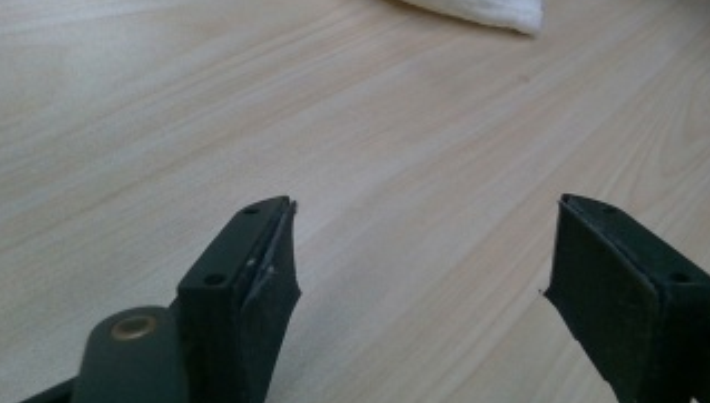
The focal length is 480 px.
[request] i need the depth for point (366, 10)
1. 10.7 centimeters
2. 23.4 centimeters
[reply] 2
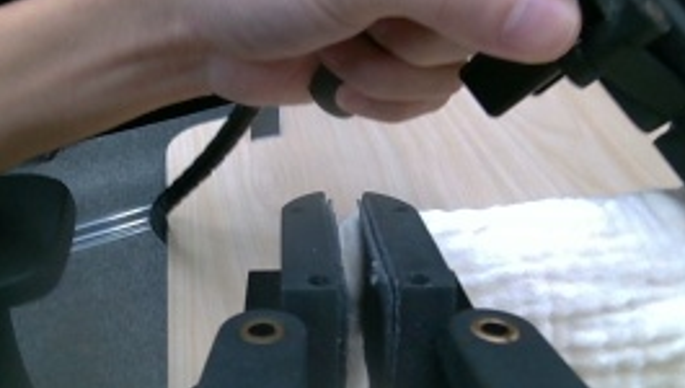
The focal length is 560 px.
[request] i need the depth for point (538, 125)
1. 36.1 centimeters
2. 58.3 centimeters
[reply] 1
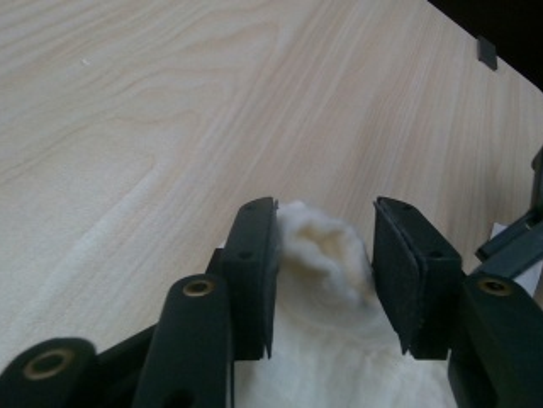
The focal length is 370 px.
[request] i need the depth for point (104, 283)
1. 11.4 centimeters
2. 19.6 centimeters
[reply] 1
